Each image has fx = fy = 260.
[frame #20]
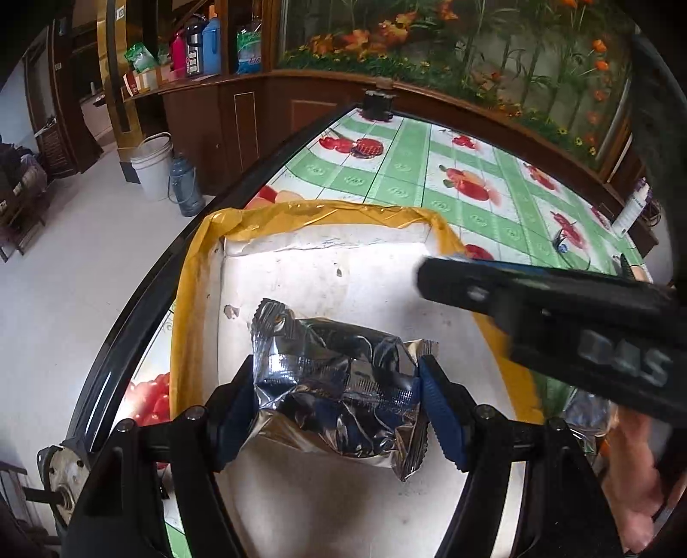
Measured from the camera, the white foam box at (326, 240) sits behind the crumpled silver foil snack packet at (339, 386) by 116 millimetres.
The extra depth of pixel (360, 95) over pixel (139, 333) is 794 millimetres.
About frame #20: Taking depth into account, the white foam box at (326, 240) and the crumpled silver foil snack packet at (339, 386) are 139 millimetres apart.
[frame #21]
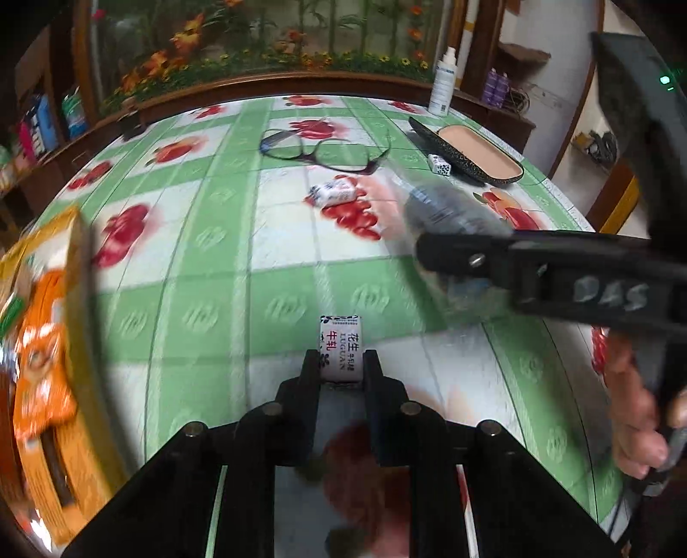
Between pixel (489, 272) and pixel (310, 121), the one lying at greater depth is pixel (310, 121).
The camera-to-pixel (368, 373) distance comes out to 100 millimetres.
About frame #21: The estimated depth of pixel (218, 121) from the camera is 357 millimetres.
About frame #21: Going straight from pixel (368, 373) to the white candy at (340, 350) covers 21 millimetres.
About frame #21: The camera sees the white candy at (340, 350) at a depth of 118 millimetres.
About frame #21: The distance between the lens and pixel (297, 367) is 129 millimetres.
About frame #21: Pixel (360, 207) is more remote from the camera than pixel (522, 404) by 91 millimetres.
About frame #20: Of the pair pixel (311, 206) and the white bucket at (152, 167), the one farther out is the white bucket at (152, 167).
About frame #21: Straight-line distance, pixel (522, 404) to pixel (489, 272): 94 millimetres.
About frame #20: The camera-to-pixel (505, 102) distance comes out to 801 millimetres.
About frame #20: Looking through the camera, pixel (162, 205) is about 1353 millimetres away.
